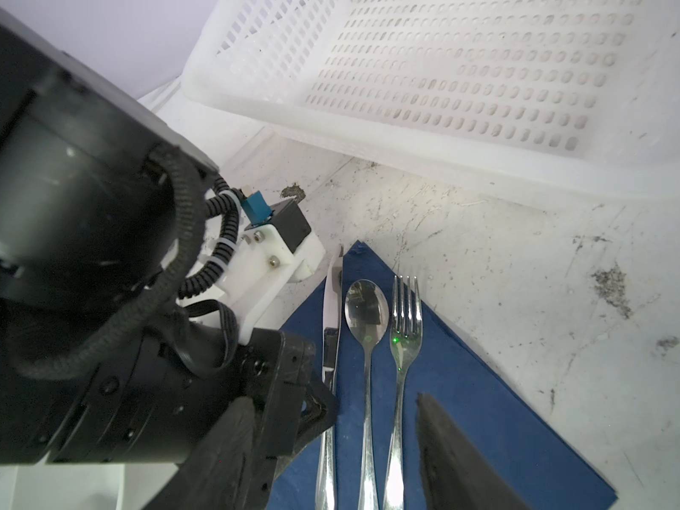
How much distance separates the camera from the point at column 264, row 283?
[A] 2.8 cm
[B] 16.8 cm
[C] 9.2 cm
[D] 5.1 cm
B
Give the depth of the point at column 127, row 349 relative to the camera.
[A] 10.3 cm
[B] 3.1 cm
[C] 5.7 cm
A
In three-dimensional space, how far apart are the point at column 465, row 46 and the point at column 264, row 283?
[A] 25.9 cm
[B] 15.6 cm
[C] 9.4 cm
A
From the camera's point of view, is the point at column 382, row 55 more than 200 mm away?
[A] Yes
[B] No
A
